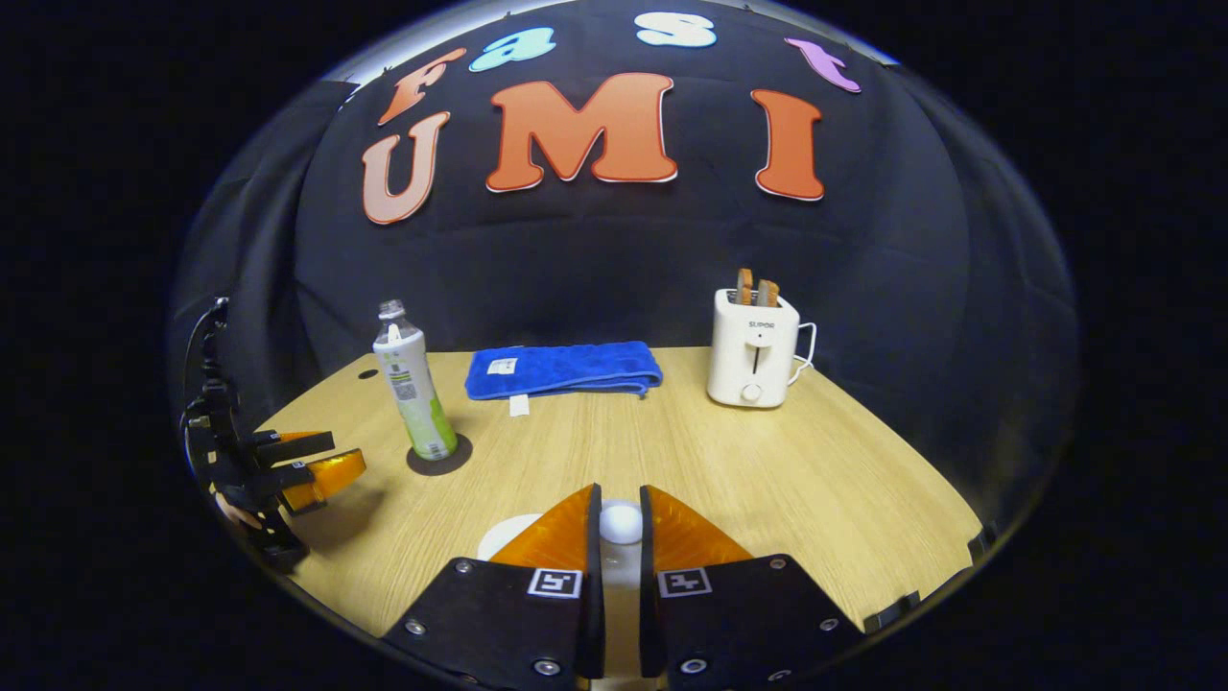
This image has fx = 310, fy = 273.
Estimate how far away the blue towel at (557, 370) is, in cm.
59.1
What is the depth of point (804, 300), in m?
0.62
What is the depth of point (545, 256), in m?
0.60
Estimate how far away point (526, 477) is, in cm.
31.9
